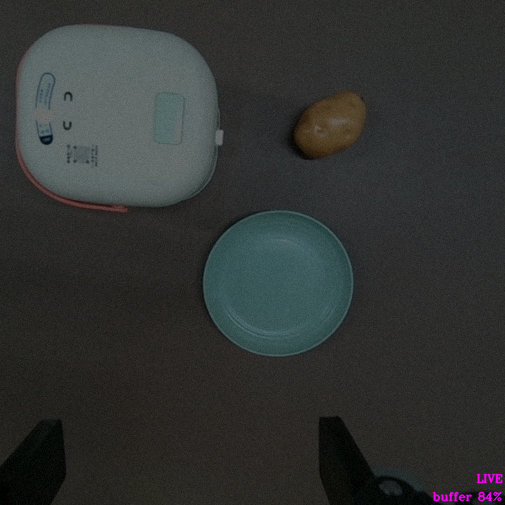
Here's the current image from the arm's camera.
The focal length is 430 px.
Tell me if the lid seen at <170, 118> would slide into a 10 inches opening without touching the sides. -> yes
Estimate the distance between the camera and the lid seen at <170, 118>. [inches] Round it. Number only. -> 15
